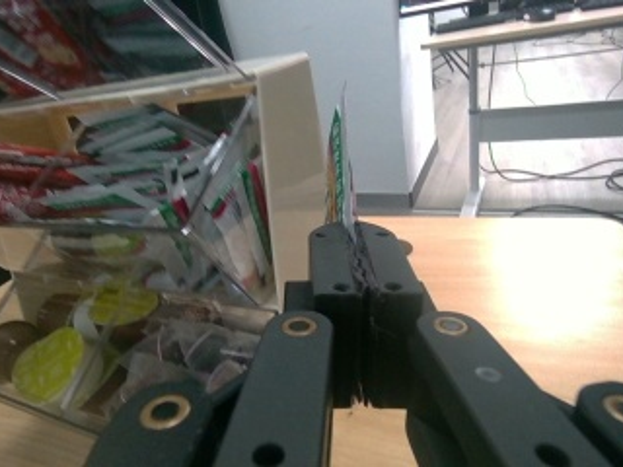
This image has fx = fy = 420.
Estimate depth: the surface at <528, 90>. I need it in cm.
Roughly 248.3 centimetres

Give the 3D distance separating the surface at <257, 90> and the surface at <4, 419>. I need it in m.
Roughly 0.388 metres

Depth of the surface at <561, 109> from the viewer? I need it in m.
Roughly 1.655 metres

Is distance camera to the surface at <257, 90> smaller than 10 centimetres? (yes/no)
No

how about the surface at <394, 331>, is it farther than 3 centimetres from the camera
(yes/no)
Yes

